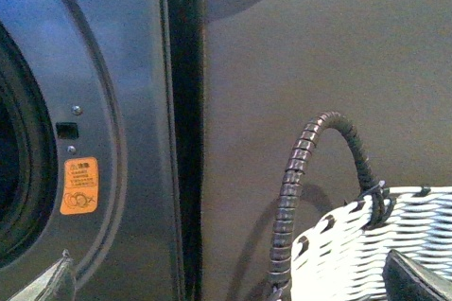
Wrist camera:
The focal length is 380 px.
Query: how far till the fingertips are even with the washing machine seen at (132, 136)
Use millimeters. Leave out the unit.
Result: 215
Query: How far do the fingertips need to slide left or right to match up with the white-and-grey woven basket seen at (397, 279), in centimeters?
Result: 4.3 to the right
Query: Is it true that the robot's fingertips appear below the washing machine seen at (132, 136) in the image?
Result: Yes.
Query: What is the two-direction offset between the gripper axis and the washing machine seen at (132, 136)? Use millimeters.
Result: 56 to the left / 58 down
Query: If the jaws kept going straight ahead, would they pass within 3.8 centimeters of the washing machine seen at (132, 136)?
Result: No.
